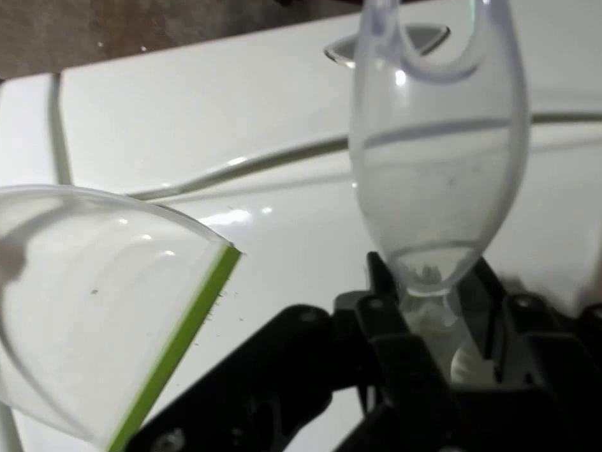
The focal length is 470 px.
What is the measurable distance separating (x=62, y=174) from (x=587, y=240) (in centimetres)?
40.2

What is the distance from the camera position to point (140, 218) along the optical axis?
1.189 feet

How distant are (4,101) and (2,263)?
15.1 cm

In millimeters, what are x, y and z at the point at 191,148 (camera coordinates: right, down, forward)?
(-85, -61, 374)

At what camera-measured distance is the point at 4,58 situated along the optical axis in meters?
1.395

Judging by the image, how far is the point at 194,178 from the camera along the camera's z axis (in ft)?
1.204

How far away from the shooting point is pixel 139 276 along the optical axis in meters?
0.369

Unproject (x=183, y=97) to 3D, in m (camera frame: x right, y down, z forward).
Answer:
(-0.095, -0.104, 0.390)

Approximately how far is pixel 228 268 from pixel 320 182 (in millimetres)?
94

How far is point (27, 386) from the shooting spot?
0.394m

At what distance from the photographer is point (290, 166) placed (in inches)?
14.05

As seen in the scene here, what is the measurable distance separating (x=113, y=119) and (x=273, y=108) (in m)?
0.137

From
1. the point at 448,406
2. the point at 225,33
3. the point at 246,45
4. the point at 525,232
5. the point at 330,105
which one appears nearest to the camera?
the point at 448,406

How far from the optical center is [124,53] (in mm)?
1326

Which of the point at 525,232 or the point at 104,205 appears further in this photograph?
the point at 104,205

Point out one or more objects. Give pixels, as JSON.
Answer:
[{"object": "clear handle", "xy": [437, 166]}]

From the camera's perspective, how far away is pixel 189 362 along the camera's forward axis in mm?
376

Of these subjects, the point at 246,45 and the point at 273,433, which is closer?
the point at 273,433
